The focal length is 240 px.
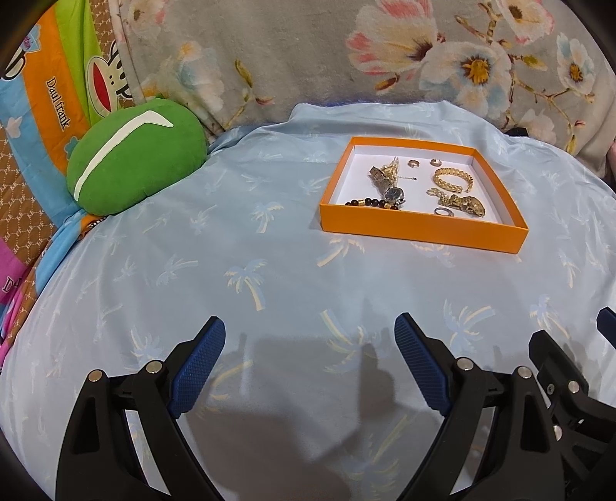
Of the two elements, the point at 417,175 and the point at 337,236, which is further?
the point at 417,175

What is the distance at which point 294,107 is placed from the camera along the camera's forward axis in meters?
0.416

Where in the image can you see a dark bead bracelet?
(366, 202)

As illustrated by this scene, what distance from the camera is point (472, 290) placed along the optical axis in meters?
0.151

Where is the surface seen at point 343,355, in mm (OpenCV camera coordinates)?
(22, 65, 135)

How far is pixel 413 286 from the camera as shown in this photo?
16.5 centimetres

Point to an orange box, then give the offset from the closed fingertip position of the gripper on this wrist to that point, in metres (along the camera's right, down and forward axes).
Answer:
(420,231), offset (0.099, -0.051, 0.062)

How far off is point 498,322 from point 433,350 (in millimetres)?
105

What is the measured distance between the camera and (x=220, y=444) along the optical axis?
0.096 meters

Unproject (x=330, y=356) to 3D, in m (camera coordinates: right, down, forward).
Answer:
(0.013, 0.065, 0.136)

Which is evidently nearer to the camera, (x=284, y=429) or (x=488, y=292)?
(x=284, y=429)

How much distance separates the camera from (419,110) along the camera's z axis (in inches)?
13.78

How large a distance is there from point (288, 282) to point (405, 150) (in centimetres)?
28.2

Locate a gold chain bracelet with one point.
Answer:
(452,180)

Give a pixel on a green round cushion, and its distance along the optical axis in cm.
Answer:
(135,154), 35.3 cm

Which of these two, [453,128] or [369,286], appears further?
[453,128]

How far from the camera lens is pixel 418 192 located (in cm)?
26.0

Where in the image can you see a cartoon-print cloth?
(50,85)

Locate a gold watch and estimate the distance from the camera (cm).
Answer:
(462, 202), 21.8 cm

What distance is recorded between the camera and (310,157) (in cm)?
36.9

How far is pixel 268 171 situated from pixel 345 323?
0.264 m

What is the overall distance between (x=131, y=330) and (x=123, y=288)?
0.226ft

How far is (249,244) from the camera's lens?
0.229 metres
